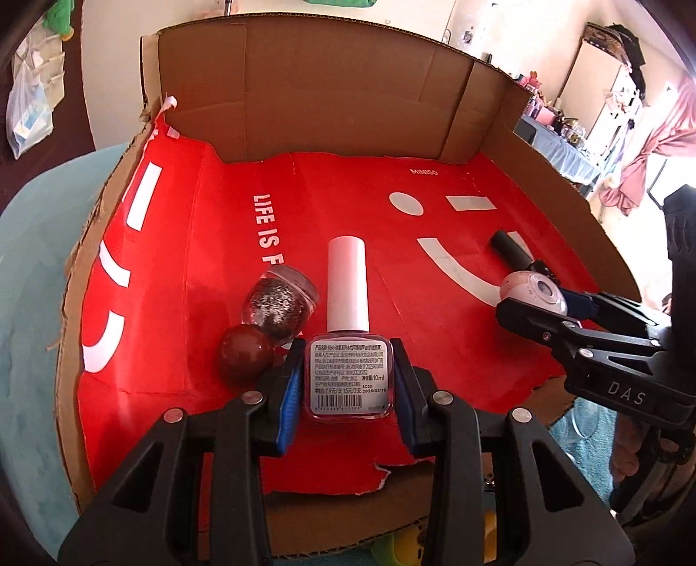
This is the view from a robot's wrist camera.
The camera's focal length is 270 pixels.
* **dark red round cap (x, y):** x=245, y=354
* **the red-lined cardboard box seen at x=244, y=270 depth (cm):** 14.9
